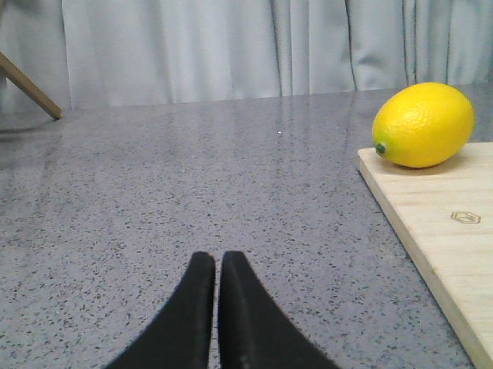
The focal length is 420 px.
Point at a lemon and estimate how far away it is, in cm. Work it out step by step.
Pixel: (422, 124)
Endpoints: (404, 88), (441, 162)
Size in pixels = sqrt((441 - 404)^2 + (162 - 88)^2) = 83 px
Real size: about 6.5 cm
Depth = focal length * real size / size in pixels = 420 * 6.5 / 83 = 32.9 cm
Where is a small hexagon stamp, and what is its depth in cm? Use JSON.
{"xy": [464, 218], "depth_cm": 27.7}
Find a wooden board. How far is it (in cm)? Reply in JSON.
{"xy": [449, 257], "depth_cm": 24.1}
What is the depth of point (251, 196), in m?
0.38
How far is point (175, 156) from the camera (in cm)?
49.4
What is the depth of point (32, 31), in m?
0.71
